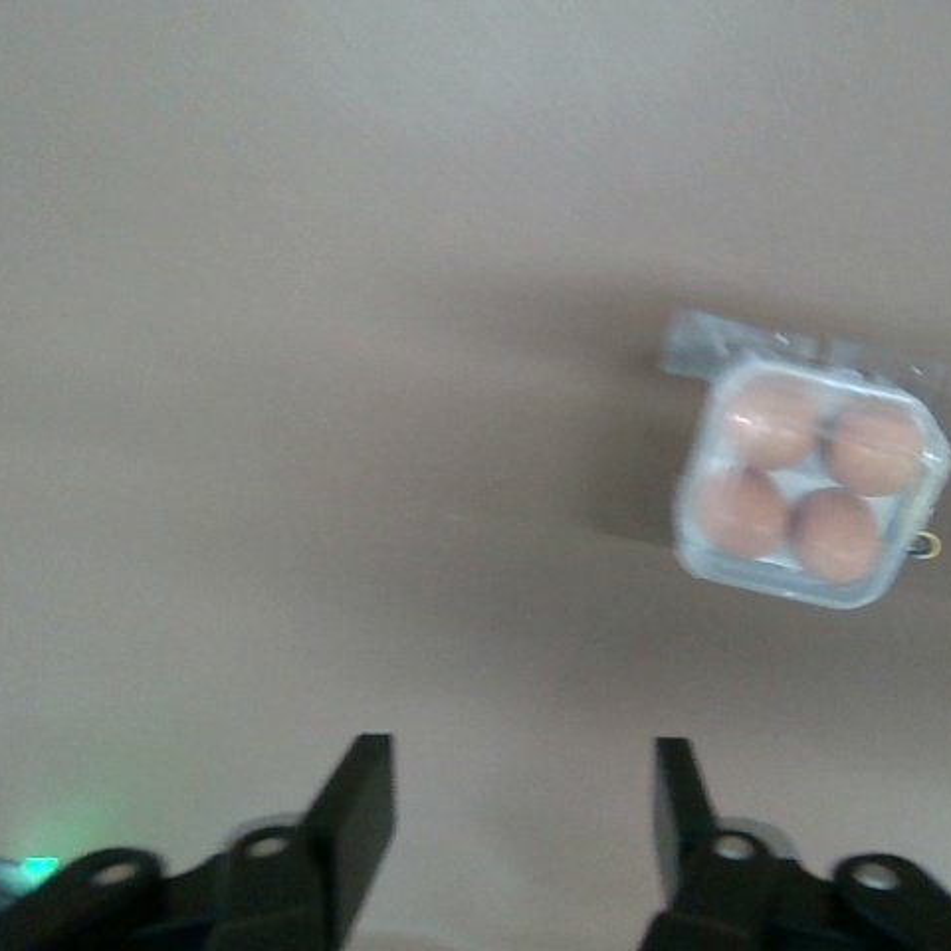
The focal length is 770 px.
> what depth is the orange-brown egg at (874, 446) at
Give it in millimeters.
329 millimeters
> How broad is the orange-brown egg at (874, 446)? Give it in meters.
0.038 meters
